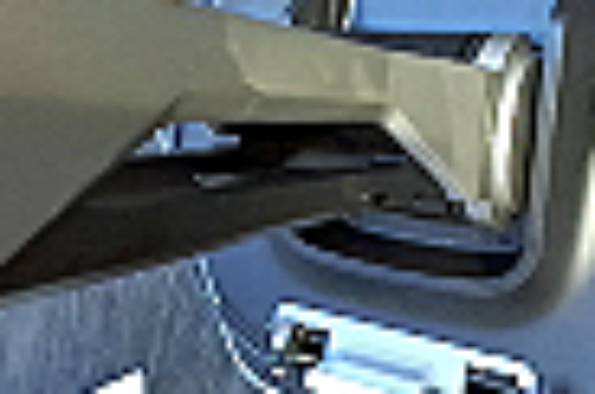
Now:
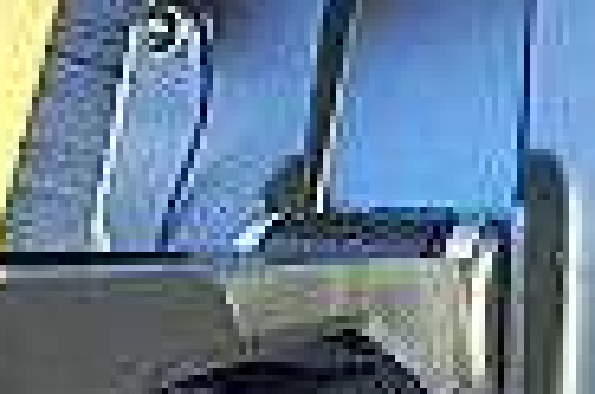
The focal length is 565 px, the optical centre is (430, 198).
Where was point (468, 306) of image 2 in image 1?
[495, 119]
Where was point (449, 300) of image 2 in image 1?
[475, 108]
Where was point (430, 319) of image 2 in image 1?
[456, 119]
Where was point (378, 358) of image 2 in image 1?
[399, 158]
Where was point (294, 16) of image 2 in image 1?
out of view
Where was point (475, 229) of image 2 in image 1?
[508, 42]
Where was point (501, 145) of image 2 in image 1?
out of view
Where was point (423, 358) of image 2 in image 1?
[444, 160]
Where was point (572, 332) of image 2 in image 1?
out of view
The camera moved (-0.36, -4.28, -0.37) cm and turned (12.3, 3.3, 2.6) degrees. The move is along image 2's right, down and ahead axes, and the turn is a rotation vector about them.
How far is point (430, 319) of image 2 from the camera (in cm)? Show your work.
In image 1: (456, 119)
Lens distortion: small
Without the rotation = (456, 119) rotated by (-12.3, -3.3, -2.6) degrees = (422, 241)
Disparity in y = 241 - 319 = -78 px
Pixels from centre = 241 - 198 = 43 px
Depth = (focal length * move down - pixels from centre * move ahead) / disparity = (565 * (-4.28) - 43 * (-0.37)) / (-78) = (-2418.2 - (-15.91)) / (-78) = -2402.29 / (-78) = 30.8 cm
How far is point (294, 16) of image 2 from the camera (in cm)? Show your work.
In image 1: out of view, so can't triangulate
Estimated depth ~ 52.7 cm
